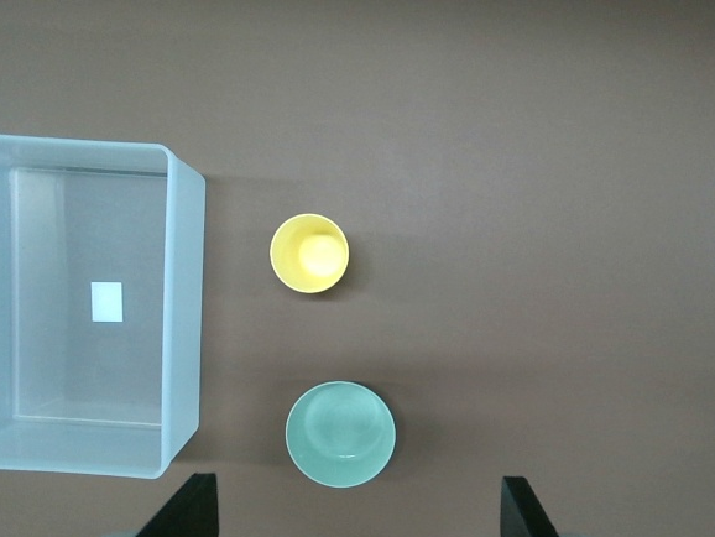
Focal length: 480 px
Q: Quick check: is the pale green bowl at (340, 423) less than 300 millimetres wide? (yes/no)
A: Yes
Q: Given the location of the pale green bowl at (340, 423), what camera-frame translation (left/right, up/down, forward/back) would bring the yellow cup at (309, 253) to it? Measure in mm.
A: Right 33 millimetres, down 201 millimetres, forward 23 millimetres
